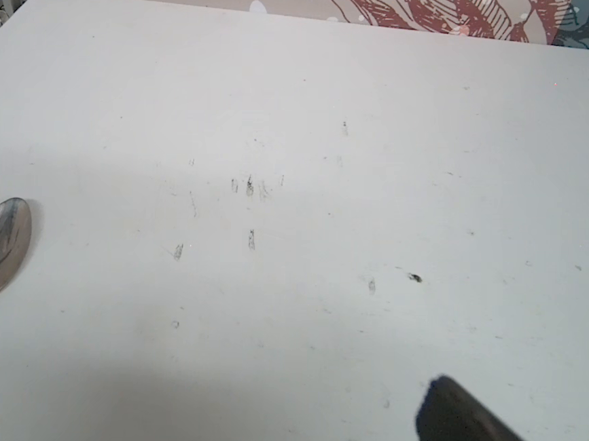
For the point at (x=430, y=79) and the point at (x=166, y=299), how much farther from the camera is the first? -> Roughly 161 mm
Give me the difference in range between the point at (x=188, y=50) and the point at (x=516, y=279), the first being farther. -> Roughly 87 mm
Measure how far the point at (x=166, y=299) and the point at (x=516, y=279) are from each other. -> Roughly 180 mm
